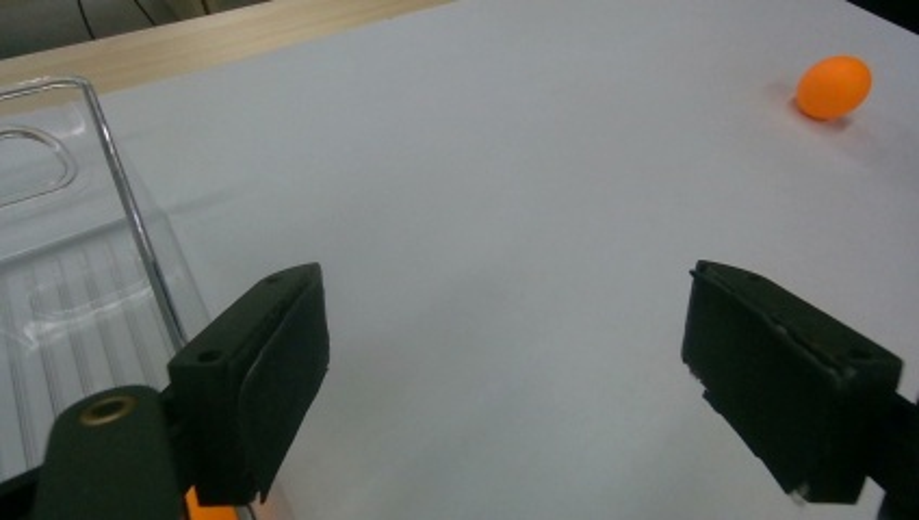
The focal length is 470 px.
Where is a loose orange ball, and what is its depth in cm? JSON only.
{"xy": [835, 89], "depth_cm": 30.6}
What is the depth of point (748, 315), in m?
0.070
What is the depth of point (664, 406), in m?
0.201
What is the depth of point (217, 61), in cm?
34.1
